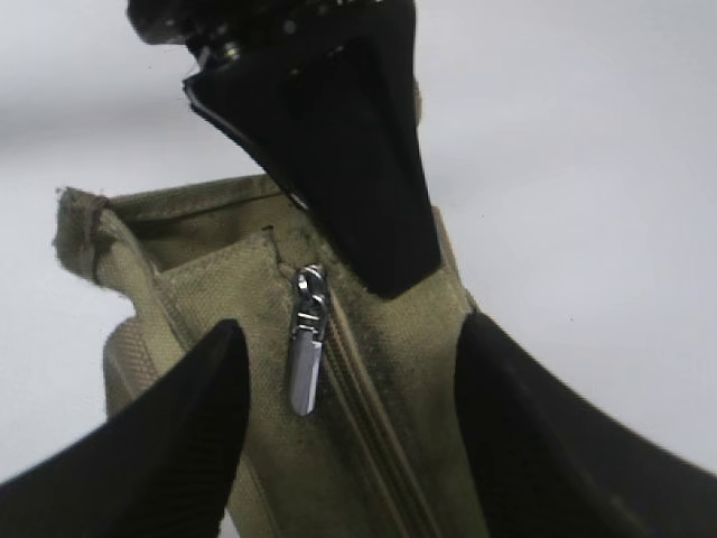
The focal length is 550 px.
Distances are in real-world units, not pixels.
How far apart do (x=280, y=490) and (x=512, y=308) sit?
0.24 meters

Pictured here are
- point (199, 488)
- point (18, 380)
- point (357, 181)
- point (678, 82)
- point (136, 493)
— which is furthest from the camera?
point (678, 82)

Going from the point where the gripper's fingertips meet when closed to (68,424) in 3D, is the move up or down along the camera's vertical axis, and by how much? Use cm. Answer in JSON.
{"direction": "down", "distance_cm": 6.5}

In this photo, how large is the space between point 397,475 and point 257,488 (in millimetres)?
34

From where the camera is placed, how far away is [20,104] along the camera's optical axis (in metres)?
0.34

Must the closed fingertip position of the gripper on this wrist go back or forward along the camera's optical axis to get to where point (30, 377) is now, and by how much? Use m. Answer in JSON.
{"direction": "forward", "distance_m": 0.168}

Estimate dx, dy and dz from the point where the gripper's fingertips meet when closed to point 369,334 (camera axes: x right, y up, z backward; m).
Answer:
(0.003, 0.004, -0.019)

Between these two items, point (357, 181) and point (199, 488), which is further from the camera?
point (357, 181)

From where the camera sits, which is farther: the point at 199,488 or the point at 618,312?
the point at 618,312

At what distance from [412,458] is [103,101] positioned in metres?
0.31

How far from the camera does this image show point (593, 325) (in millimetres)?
346

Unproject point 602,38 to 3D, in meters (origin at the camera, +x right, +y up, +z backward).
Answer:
(0.189, 0.165, -0.435)

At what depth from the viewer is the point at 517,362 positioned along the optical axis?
0.314 feet

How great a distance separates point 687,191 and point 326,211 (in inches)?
14.34

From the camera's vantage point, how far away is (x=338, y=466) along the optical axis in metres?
0.14

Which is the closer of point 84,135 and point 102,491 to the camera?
point 102,491

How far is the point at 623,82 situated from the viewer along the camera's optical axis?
1.385ft

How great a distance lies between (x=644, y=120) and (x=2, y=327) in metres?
0.44

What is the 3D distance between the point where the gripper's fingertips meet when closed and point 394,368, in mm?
21

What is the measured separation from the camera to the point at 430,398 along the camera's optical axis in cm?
13.9

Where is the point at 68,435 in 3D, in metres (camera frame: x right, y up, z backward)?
(-0.149, -0.095, -0.283)

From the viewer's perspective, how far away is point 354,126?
0.12 meters

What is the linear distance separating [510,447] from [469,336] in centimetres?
2.5

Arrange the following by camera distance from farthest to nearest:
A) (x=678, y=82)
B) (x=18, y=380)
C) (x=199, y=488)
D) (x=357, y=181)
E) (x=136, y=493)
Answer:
(x=678, y=82) → (x=18, y=380) → (x=357, y=181) → (x=199, y=488) → (x=136, y=493)

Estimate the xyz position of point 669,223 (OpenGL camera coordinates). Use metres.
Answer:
(0.213, 0.017, -0.383)

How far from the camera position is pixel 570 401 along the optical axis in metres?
0.08

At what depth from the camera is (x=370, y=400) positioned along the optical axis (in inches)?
5.37
